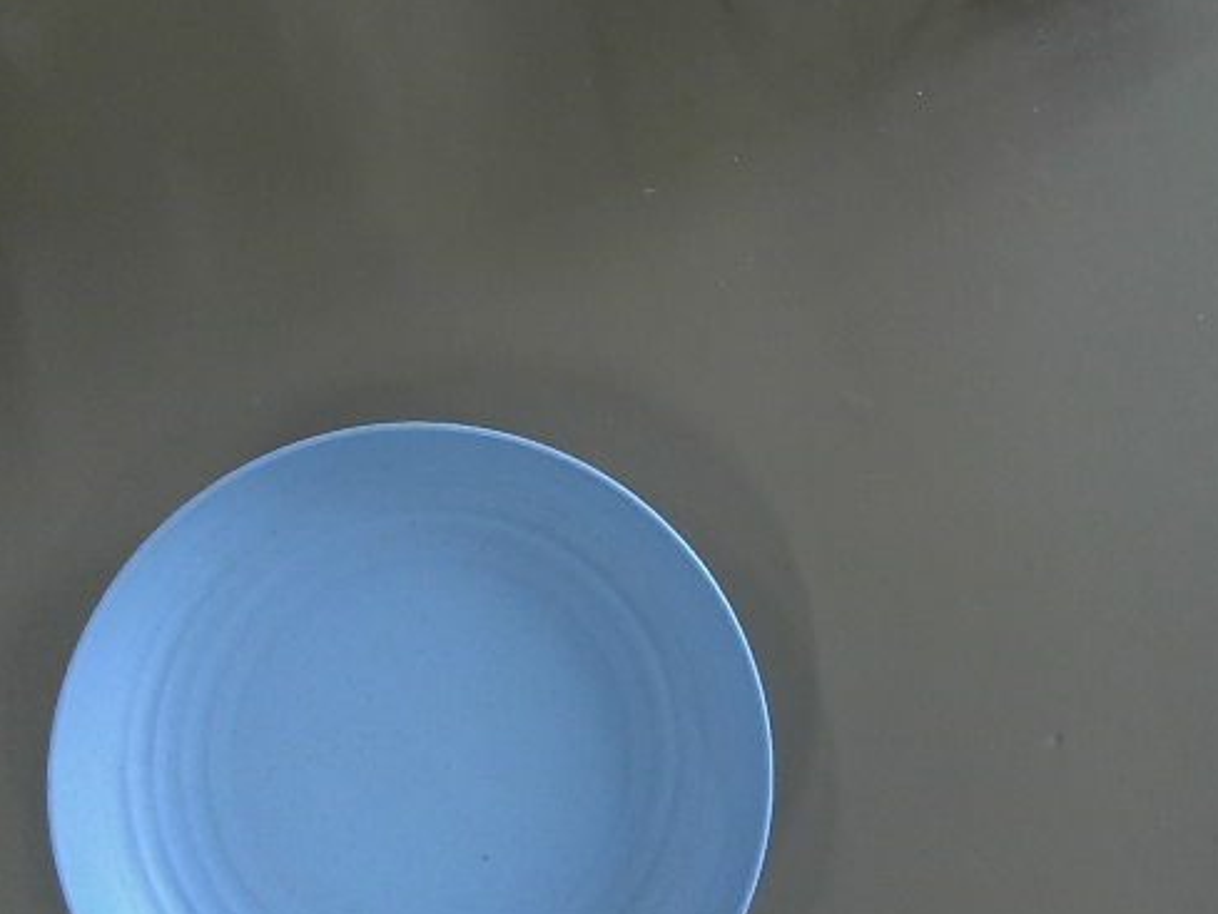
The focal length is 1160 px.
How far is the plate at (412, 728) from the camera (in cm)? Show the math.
Physical size ≈ 22.2 cm
Edges: (56, 716), (765, 716)
Size in pixels = 765 - 56 = 709 px
Distance = focal length * physical size / size in pixels = 1160 * 22.2 / 709 = 36.3 cm
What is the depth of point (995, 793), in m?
0.400
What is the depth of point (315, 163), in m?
0.391
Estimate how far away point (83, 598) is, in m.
0.386
